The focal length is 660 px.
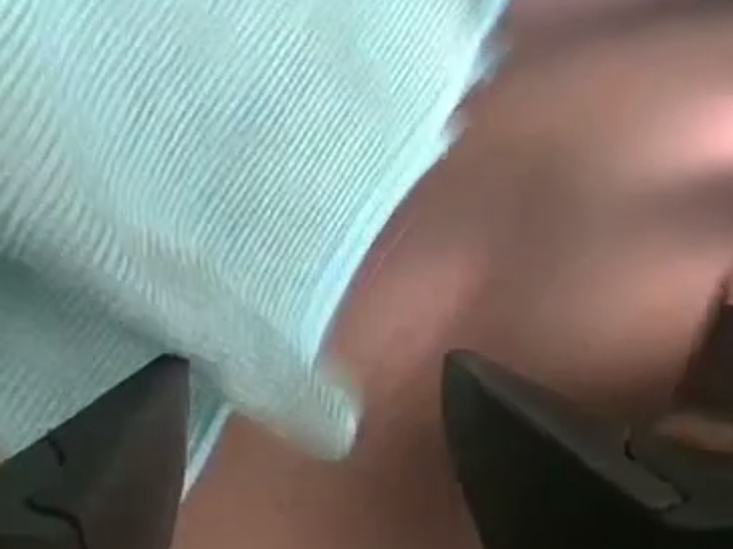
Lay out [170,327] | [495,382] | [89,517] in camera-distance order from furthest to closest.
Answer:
[170,327], [495,382], [89,517]

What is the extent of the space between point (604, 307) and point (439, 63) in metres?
0.143

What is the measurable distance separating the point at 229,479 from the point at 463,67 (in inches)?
4.98

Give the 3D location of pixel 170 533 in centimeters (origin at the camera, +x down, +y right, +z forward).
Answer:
(3.6, -2.7, 8.8)

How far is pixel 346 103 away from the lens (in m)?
0.153

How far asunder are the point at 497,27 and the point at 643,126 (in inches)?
4.19

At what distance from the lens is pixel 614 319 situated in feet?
0.941

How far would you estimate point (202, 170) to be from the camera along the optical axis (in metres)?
0.127

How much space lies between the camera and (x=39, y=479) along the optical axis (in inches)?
2.34

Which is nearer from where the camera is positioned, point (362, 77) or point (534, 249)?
point (362, 77)

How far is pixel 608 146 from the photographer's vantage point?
261mm

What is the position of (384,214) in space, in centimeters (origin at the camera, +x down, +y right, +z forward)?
(-1.5, 0.4, 17.1)

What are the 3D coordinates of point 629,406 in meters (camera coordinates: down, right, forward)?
(0.058, 0.113, 0.310)

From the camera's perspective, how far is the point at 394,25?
0.162 metres

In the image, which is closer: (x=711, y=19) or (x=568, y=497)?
(x=568, y=497)

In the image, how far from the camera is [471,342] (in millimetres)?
214

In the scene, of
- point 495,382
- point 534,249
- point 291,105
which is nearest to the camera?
point 495,382

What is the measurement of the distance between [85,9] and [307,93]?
0.171ft

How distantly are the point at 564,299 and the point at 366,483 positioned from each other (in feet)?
0.362

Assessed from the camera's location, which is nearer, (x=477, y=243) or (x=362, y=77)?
(x=362, y=77)

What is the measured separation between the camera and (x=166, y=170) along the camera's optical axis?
121mm

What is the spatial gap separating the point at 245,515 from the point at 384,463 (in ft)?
0.163

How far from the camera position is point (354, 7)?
15.1 cm
